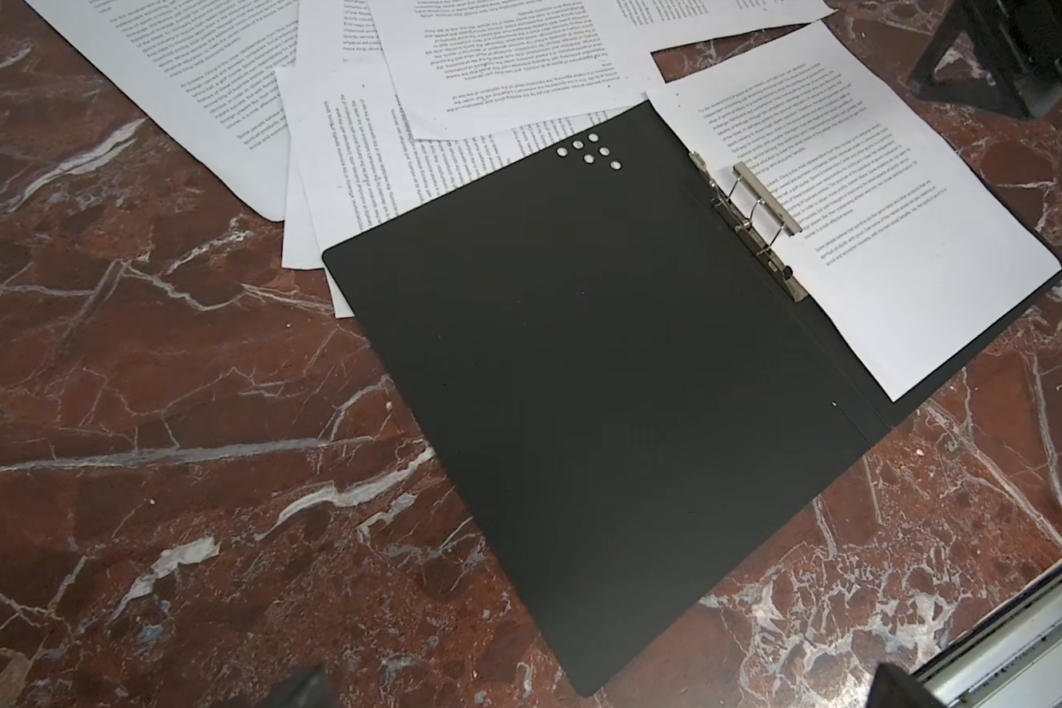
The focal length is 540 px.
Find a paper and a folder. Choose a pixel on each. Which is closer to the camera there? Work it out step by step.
Paper: at (913, 257), depth ~ 41.6 cm
Folder: at (636, 390), depth ~ 35.0 cm
Depths: 35.0 < 41.6
Closer to the camera: folder
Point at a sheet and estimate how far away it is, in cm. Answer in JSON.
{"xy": [514, 47], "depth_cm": 44.8}
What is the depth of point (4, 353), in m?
0.315
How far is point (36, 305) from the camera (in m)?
0.327
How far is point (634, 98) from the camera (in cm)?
44.4
